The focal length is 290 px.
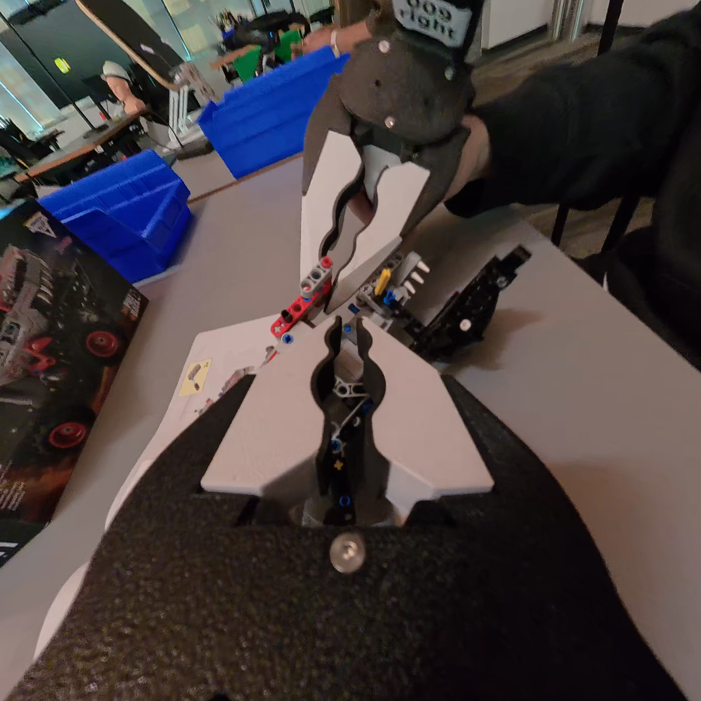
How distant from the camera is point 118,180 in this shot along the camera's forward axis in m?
0.500

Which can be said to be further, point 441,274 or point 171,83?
point 171,83

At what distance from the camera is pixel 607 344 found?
0.586 ft

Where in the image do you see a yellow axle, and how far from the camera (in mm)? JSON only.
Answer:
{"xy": [382, 280], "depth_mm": 160}

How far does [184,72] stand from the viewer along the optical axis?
89.2 cm

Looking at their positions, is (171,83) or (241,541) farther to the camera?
(171,83)

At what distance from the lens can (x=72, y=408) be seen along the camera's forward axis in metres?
0.259

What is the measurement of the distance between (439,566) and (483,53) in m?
4.418

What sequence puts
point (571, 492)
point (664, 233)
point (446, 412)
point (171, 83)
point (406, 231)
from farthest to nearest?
point (171, 83)
point (664, 233)
point (406, 231)
point (571, 492)
point (446, 412)

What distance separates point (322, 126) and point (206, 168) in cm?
69.1

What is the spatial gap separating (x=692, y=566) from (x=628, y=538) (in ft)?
0.063

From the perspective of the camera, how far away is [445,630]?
0.042 meters

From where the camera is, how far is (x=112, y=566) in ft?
0.168

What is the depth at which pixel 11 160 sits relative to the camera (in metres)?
3.293

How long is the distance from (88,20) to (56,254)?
6.579 meters

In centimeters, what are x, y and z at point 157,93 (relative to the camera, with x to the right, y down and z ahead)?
(-224.3, -299.6, 342.6)

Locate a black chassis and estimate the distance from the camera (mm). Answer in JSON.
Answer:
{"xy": [466, 303], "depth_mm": 154}

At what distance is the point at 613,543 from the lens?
0.127 m

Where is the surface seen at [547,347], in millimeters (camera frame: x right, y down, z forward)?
(127, -2, 189)

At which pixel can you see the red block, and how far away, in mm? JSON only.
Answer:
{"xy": [299, 307], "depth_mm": 157}
